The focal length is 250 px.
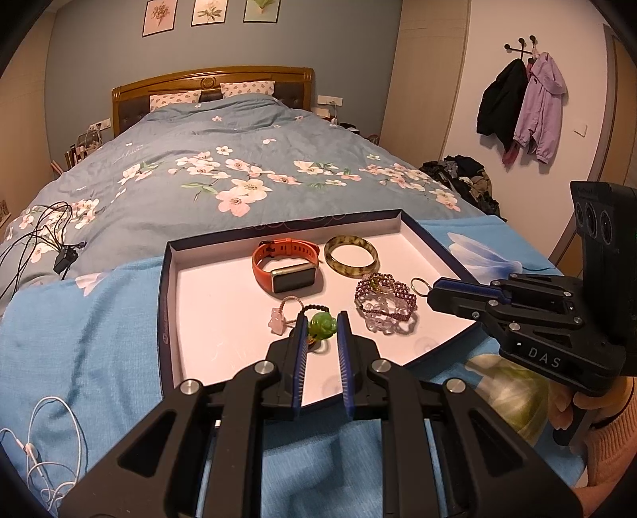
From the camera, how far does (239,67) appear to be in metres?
1.496

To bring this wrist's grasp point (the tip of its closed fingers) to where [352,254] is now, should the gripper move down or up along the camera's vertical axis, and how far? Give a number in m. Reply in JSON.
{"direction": "up", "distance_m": 0.038}

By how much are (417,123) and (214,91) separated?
1.787 m

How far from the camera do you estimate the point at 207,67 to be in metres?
1.422

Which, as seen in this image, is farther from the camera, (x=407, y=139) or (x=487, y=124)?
(x=407, y=139)

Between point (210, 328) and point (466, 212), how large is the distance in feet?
2.460

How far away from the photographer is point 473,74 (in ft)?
3.851

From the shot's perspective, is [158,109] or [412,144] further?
[412,144]

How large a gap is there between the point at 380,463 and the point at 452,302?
0.123 meters

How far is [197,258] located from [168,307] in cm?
7.3

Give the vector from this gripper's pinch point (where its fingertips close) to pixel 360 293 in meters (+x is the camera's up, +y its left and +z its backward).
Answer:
(0.001, -0.038, -0.097)

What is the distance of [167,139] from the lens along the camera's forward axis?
2.553ft

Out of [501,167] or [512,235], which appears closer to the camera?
[512,235]

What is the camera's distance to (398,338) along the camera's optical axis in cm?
20.3

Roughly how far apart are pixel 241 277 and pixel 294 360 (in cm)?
16.6

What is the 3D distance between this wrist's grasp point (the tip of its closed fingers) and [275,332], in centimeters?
7.8

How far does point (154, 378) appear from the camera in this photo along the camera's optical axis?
0.461 ft

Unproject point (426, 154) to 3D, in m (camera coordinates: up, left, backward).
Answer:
(0.910, -0.935, -1.903)

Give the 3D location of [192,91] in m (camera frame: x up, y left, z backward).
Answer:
(1.298, 1.010, -1.396)

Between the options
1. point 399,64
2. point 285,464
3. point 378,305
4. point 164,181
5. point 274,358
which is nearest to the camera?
point 274,358

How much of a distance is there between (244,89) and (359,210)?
167.1cm

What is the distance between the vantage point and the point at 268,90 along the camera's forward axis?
159.4 centimetres

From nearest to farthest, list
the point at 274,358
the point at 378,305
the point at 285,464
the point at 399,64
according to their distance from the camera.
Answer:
the point at 274,358 < the point at 285,464 < the point at 378,305 < the point at 399,64

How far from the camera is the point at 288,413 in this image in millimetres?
67

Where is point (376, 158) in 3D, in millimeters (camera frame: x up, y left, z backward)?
(420, -238, -967)

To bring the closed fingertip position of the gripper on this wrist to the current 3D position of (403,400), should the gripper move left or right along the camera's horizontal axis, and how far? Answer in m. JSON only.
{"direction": "right", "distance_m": 0.025}

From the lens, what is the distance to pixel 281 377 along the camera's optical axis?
79mm
